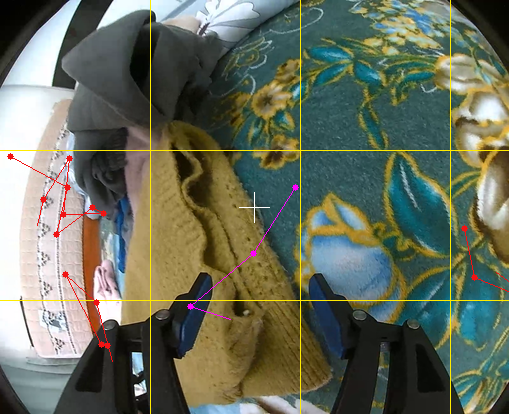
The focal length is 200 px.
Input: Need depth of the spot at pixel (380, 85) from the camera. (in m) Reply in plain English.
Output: I'd say 0.09 metres.
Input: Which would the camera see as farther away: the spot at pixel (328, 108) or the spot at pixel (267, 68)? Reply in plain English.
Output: The spot at pixel (267, 68) sits farther back.
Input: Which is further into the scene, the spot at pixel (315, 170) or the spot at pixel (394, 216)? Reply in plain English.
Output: The spot at pixel (315, 170), by depth.
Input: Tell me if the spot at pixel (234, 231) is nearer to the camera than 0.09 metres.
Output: no
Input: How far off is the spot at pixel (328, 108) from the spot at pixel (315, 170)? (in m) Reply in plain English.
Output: About 0.05 metres.
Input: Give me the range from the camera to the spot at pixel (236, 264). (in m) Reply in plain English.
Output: It's about 0.13 metres away.
